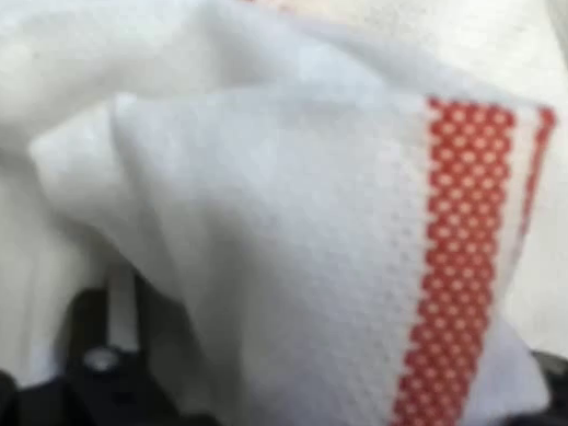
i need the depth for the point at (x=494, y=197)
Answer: 0.105 m.
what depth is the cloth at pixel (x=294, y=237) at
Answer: 0.104 m.
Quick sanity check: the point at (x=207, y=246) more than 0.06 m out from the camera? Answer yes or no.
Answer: Yes.
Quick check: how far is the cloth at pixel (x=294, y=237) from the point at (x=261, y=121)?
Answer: 0.016 m.
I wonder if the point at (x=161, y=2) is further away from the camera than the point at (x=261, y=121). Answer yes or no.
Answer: Yes.
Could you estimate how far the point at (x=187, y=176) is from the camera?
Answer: 0.110 m.
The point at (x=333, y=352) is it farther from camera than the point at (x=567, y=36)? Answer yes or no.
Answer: No.
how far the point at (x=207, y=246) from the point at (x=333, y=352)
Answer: 0.022 m.
